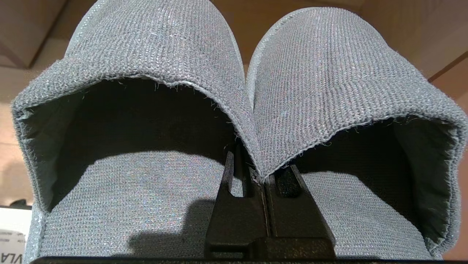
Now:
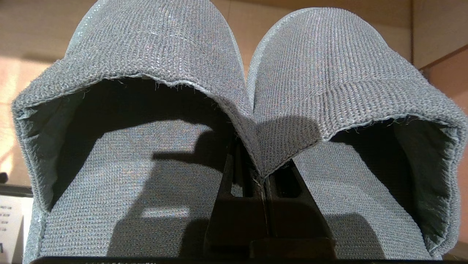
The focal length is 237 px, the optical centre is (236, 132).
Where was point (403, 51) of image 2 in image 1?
hidden
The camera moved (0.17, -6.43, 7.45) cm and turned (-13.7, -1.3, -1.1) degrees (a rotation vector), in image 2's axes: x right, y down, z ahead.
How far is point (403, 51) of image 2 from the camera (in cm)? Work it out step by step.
Same point in image 1: hidden, so can't triangulate
Depth ≈ 66.6 cm
